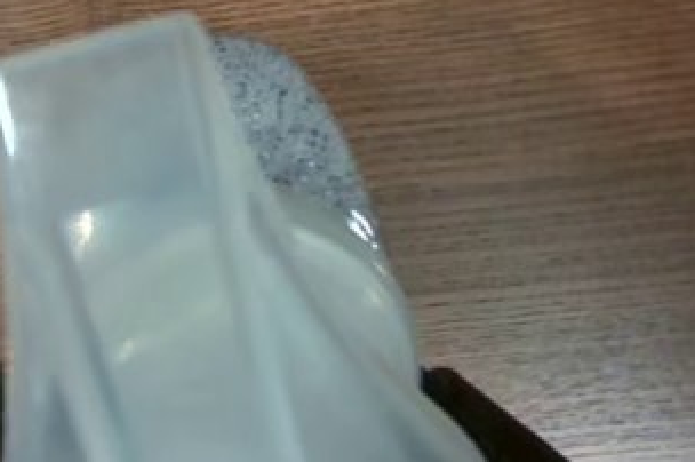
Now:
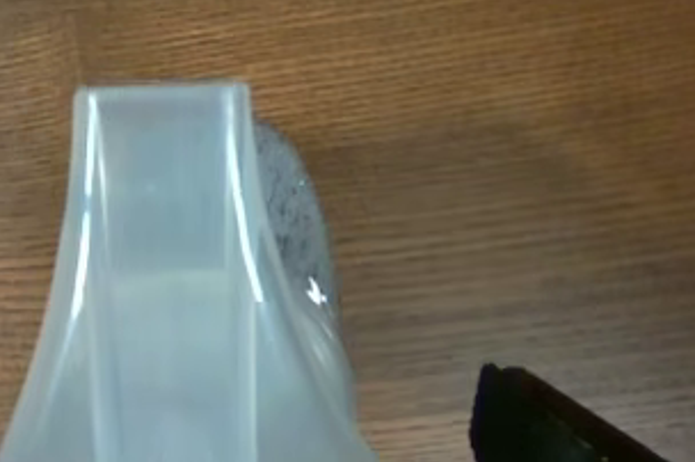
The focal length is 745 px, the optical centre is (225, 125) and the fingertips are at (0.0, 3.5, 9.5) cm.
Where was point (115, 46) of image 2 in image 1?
out of view
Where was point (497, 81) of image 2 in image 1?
out of view
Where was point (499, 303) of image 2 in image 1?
[528, 177]
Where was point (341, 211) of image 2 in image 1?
[366, 78]
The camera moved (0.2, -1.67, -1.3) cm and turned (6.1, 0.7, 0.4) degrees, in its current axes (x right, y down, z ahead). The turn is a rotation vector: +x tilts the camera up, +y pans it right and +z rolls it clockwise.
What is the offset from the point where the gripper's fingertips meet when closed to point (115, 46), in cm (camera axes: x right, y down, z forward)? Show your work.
Match in image 1: out of view, so can't triangulate
Depth by eye ≈ 22.0 cm
Right of the camera = (x − centre x) × depth ÷ focal length = (115 − 225) × 22.0 ÷ 745 = -3.2 cm
Down from the camera = (y − centre y) × depth ÷ focal length = (46 − 125) × 22.0 ÷ 745 = -2.3 cm
Offset = (right, down, depth) − fingertips = (-3.2, -2.3, 22.0) − (0.0, 3.5, 9.5) = (-3.2, -5.8, 12.5) cm
Would the fingertips close on that exact spot? no
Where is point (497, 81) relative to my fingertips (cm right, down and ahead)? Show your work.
Match in image 1: out of view, so can't triangulate
Depth by eye ≈ 22.4 cm
Right of the camera = (x − centre x) × depth ÷ focal length = (497 − 225) × 22.4 ÷ 745 = 8.2 cm
Down from the camera = (y − centre y) × depth ÷ focal length = (81 − 125) × 22.4 ÷ 745 = -1.3 cm
Offset = (right, down, depth) − fingertips = (8.2, -1.3, 22.4) − (0.0, 3.5, 9.5) = (8.2, -4.8, 12.9) cm
Would the fingertips close on that exact spot? no
